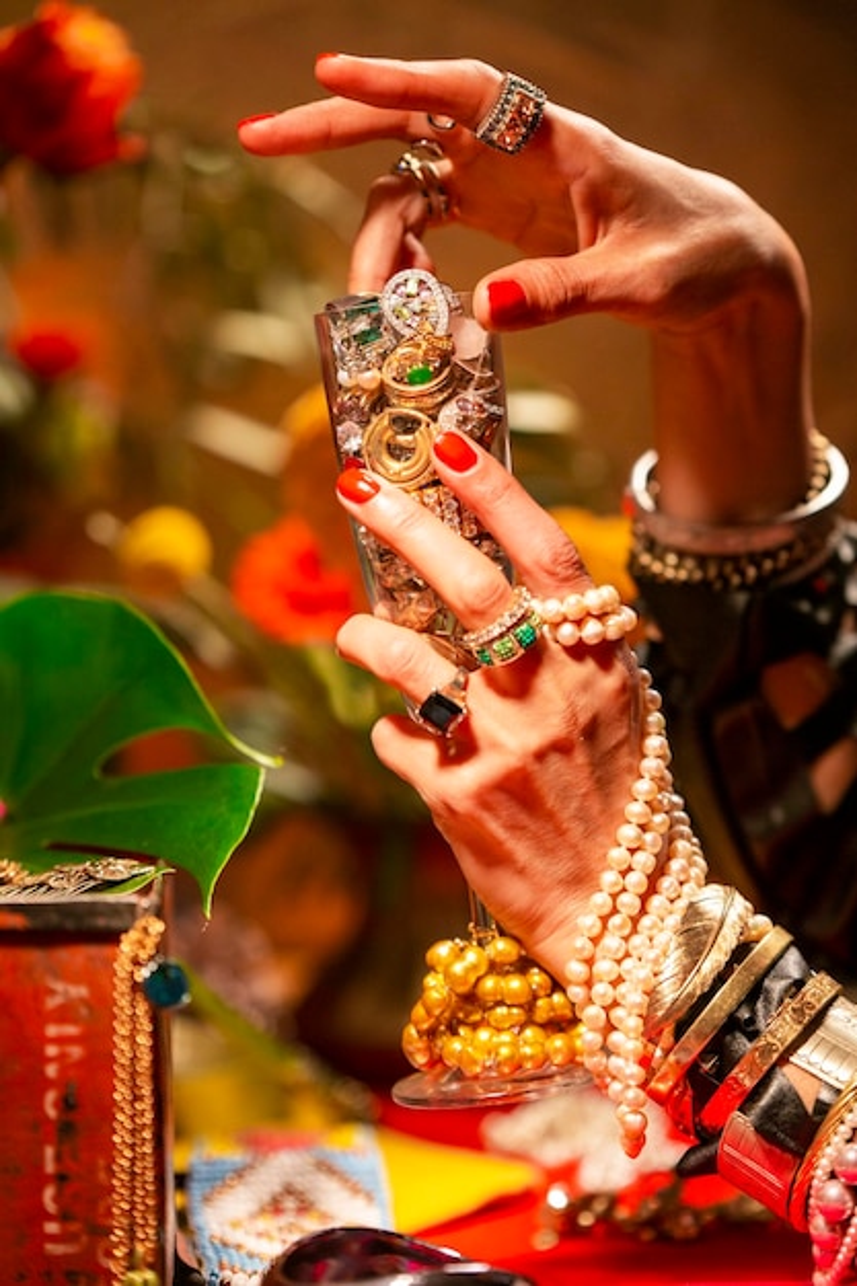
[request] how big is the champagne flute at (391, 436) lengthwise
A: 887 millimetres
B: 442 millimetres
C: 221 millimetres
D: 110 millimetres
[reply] C
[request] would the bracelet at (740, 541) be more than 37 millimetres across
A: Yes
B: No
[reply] A
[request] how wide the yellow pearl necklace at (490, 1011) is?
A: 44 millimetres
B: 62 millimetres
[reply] A
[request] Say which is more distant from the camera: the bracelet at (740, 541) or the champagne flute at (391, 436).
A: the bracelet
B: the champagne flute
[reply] A
